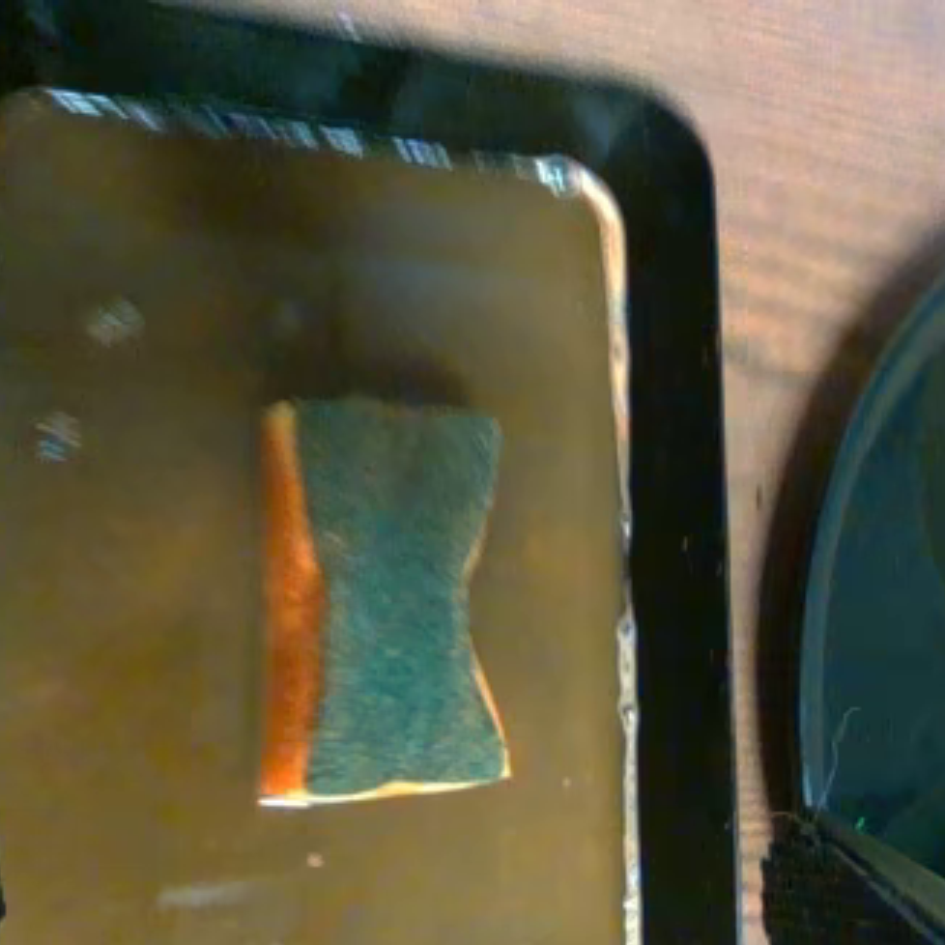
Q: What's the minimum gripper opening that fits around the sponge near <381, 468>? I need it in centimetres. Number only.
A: 4.7
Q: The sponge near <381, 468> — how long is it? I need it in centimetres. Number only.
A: 8.8
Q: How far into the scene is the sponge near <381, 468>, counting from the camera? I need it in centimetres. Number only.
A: 21.5
